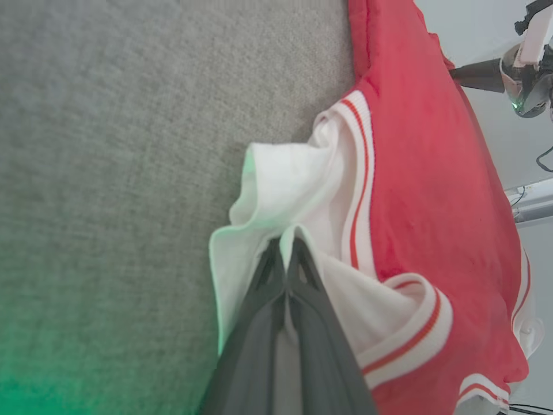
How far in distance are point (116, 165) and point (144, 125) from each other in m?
0.011

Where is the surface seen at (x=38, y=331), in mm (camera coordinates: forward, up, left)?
(52, -23, 43)

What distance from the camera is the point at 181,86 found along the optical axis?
72 mm

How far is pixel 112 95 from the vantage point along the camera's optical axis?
0.202 feet

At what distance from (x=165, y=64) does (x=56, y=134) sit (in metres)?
0.030

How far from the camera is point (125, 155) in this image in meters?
0.062

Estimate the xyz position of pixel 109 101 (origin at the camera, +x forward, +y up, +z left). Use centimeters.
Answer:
(6.1, 2.3, 3.6)

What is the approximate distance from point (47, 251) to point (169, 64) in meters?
0.050

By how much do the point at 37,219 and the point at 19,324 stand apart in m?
0.019

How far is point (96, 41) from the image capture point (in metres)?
0.061

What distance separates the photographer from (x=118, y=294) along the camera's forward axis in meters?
0.060

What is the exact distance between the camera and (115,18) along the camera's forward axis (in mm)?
64

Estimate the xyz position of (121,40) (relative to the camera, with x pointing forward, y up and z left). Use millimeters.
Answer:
(64, 38, 35)

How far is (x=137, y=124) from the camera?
64 millimetres

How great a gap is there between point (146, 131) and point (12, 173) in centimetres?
2.5

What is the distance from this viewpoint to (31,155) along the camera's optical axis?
53mm

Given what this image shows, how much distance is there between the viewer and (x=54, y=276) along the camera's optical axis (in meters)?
0.054

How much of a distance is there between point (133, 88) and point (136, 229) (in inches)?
1.26
